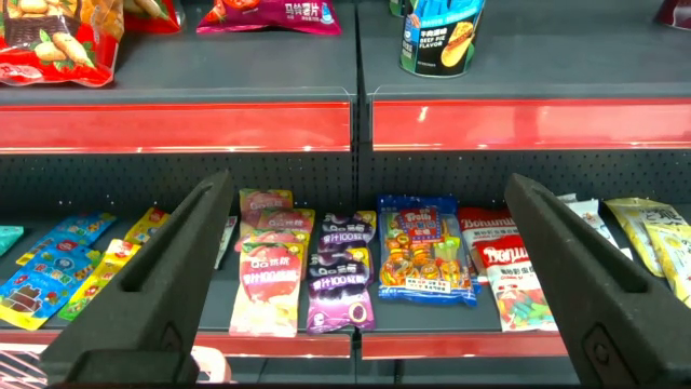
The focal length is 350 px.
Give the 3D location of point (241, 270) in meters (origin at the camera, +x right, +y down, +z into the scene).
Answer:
(-0.185, 0.124, 0.619)

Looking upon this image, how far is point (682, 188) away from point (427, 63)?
80.3 centimetres

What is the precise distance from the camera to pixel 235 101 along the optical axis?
0.281 metres

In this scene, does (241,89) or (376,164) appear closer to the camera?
(241,89)

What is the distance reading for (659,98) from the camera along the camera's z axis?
268mm

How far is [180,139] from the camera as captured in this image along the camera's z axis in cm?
29.2

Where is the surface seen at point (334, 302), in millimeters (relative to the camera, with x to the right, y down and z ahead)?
(-19, 169, 585)

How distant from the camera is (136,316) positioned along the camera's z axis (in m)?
0.070

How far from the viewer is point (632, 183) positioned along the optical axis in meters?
0.740

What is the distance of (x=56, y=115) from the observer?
0.292 metres

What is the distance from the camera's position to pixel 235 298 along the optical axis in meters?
0.601

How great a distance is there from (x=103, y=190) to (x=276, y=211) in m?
0.372

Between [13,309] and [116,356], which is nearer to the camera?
[116,356]

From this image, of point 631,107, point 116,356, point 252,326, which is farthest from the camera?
point 252,326

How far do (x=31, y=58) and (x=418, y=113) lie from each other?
33.9 centimetres

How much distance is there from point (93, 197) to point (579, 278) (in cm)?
89.3

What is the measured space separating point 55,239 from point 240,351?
0.485 m

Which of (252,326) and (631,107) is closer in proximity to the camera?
(631,107)

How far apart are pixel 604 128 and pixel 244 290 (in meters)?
0.544

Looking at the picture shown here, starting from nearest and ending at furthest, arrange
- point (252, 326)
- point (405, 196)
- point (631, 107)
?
point (631, 107) → point (252, 326) → point (405, 196)

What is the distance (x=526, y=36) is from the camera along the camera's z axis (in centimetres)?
37.5

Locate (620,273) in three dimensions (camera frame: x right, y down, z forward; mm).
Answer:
(65, 17, 82)

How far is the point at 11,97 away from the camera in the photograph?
29.3cm
